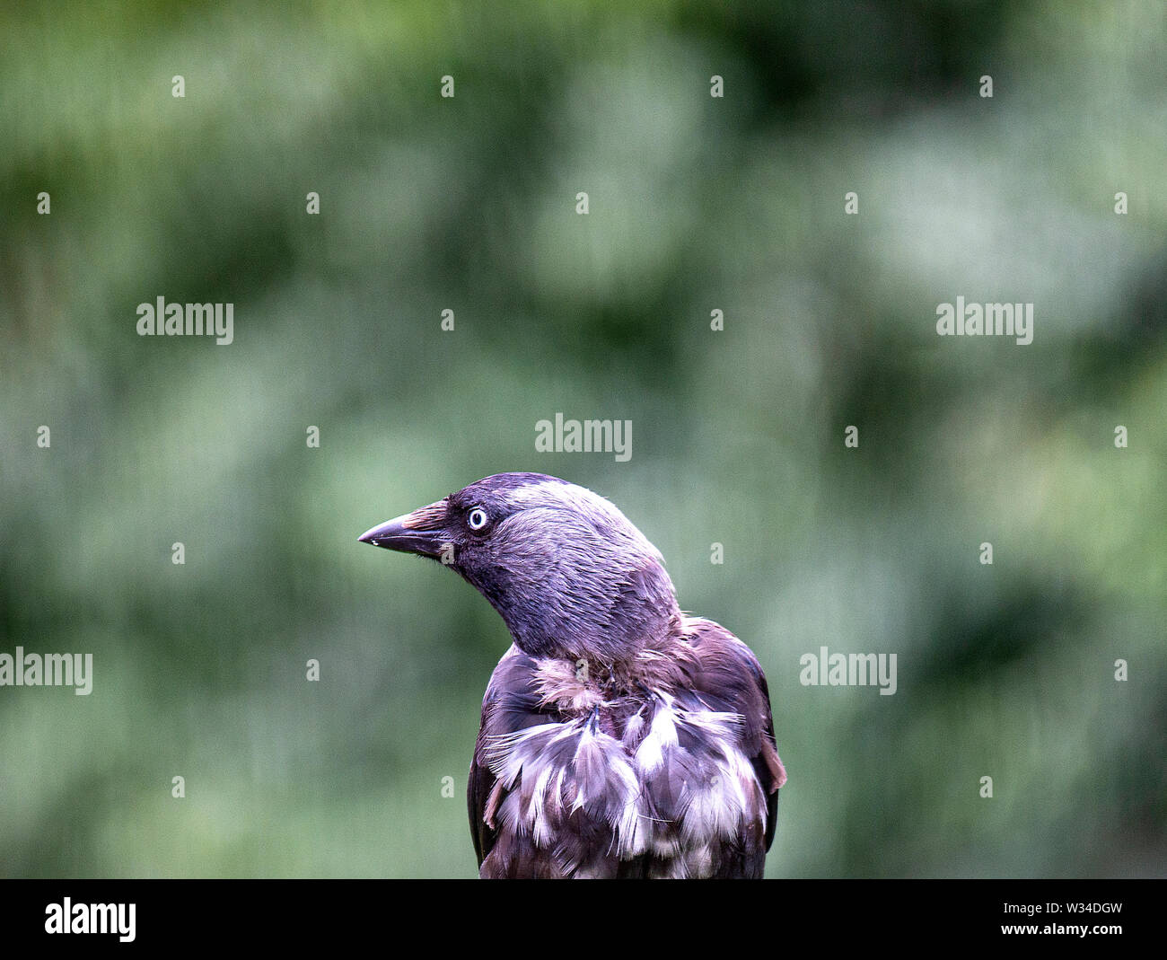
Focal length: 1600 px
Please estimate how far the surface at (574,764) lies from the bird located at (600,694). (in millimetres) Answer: About 22mm
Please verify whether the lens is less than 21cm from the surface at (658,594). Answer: No
